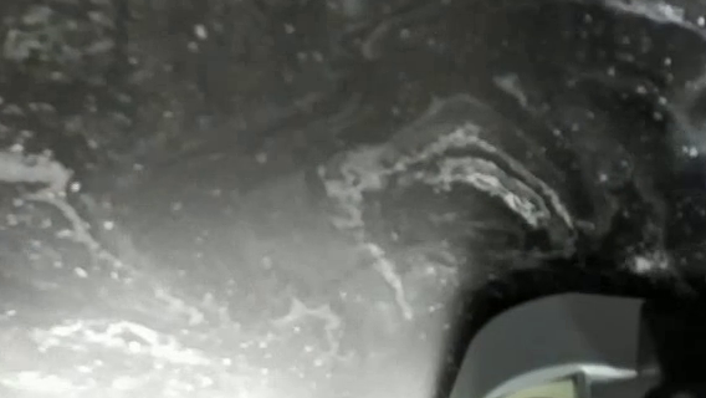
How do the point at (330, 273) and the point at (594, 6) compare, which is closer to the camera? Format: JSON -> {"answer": "point at (594, 6)"}
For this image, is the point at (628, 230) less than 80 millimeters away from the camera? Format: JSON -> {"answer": false}
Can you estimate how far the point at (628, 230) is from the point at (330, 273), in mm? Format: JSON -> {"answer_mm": 66}
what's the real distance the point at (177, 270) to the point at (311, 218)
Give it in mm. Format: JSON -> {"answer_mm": 37}
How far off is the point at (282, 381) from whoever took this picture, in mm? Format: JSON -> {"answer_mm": 240}
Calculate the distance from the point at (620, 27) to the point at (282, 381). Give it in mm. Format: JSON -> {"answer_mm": 135}
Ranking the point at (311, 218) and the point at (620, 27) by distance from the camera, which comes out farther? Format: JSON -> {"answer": "point at (311, 218)"}
